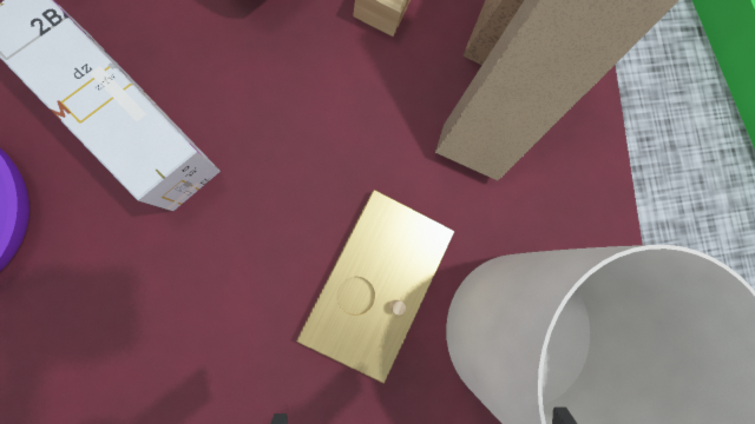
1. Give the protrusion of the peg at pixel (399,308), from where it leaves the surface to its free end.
about 0.9 centimetres
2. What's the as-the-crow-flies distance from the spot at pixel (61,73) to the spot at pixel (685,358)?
about 30.5 centimetres
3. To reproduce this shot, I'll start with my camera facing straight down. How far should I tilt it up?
about 10°
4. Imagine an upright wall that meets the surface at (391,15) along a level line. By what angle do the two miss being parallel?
about 0°
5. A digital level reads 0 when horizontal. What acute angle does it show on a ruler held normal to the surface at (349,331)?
about 90°
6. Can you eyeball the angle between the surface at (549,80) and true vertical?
about 24°
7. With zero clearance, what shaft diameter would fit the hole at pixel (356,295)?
about 2.1 centimetres
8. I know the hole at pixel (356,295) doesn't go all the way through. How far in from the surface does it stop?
about 0.5 centimetres
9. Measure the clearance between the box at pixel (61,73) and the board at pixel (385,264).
about 8.0 centimetres
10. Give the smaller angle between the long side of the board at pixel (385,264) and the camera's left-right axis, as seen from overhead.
about 64°
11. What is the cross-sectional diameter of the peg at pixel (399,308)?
about 0.7 centimetres
